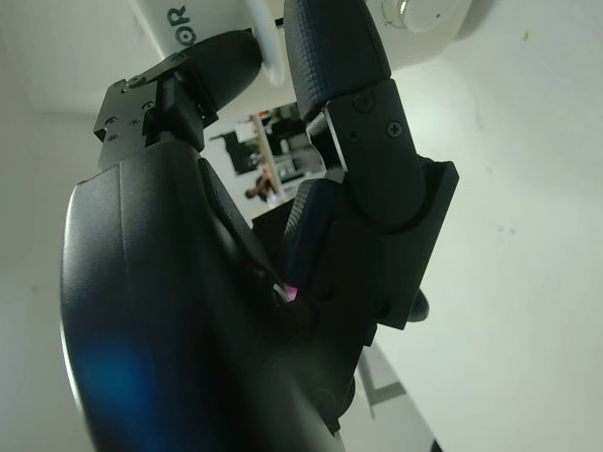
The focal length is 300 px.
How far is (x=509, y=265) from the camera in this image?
0.206m

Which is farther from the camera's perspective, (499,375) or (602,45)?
(499,375)

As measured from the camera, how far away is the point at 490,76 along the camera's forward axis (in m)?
0.163

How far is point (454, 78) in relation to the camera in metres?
0.188

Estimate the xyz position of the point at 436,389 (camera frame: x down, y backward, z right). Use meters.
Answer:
(0.244, -0.457, 0.201)

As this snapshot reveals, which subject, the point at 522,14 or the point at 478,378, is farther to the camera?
the point at 478,378

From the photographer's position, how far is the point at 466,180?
21.5 centimetres

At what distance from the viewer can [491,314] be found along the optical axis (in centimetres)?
24.9

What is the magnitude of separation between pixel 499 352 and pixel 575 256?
13.8cm

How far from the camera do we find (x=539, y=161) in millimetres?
155

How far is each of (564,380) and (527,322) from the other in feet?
0.129

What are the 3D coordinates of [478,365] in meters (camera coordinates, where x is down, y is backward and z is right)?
(0.136, -0.301, 0.174)

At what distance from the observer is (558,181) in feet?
0.489

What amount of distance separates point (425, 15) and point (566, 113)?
0.248ft

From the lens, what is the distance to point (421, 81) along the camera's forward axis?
0.220 meters

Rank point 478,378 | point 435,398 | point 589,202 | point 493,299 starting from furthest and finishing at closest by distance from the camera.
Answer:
point 435,398 → point 478,378 → point 493,299 → point 589,202

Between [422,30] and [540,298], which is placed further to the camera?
[540,298]

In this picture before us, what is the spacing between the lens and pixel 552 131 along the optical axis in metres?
0.142

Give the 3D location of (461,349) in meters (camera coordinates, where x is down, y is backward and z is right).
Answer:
(0.130, -0.325, 0.169)

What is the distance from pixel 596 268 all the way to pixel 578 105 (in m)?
0.079

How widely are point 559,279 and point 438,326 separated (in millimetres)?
210

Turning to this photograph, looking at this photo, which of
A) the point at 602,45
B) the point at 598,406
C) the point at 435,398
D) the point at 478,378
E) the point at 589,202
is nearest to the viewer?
the point at 602,45

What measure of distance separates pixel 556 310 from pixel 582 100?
0.122m
